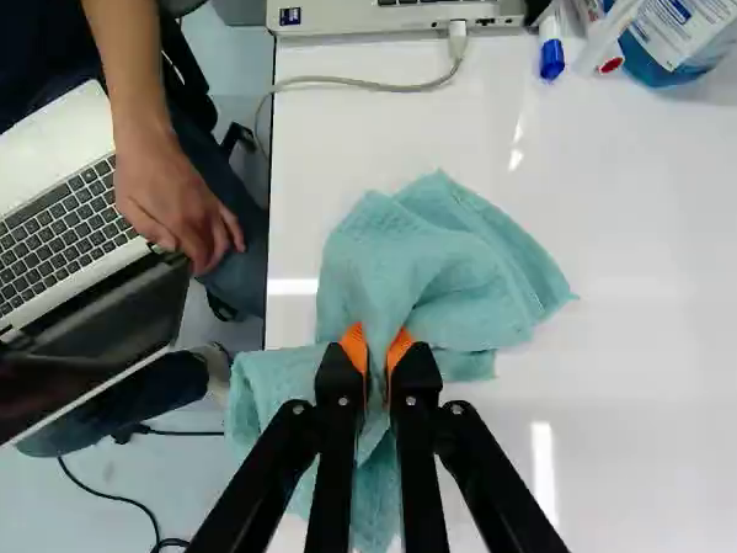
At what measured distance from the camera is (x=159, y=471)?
0.89 metres

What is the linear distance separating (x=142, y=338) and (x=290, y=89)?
244 millimetres

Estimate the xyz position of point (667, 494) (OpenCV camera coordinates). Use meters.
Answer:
(0.205, 0.149, 0.186)

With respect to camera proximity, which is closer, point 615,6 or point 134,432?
point 615,6

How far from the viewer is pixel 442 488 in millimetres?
192

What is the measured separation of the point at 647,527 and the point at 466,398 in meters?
0.15

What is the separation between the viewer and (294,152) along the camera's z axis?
242mm

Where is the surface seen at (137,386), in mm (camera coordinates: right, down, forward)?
(-415, 197, 524)

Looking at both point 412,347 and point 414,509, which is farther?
point 412,347

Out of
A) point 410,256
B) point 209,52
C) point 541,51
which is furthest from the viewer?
point 209,52

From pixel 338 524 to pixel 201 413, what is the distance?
1.04m

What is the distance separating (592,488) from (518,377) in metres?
0.09

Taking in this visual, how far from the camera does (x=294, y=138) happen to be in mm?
244

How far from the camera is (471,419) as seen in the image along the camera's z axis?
0.383ft

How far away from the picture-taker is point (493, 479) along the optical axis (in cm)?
9.4

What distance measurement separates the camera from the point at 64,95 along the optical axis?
1.177 ft

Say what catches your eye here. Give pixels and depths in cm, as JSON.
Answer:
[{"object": "counter", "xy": [645, 346], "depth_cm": 20.5}, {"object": "bottle", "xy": [694, 25], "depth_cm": 19.0}, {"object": "blue marker", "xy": [551, 57], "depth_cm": 23.4}, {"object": "green towel", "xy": [423, 266], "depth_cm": 16.3}]

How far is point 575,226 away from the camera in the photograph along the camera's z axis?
8.80 inches
